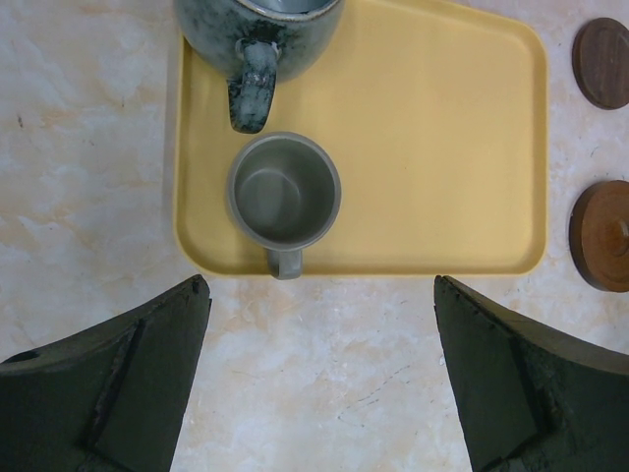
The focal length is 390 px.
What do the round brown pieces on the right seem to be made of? Wood
Is it more than 20 cm from the camera to the yellow tray at x=442, y=147? (Y/N) Y
Please report the distance between the lens and the dark speckled cup at x=257, y=29. ~18.5 cm
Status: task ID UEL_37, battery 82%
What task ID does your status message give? UEL_37
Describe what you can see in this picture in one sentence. Two mugs, one plain grey and one dark and mottled, are on a yellow tray on a marbled surface, with two round brown pieces to the right and two dark gripper fingers at the bottom.
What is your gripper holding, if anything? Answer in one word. Nothing
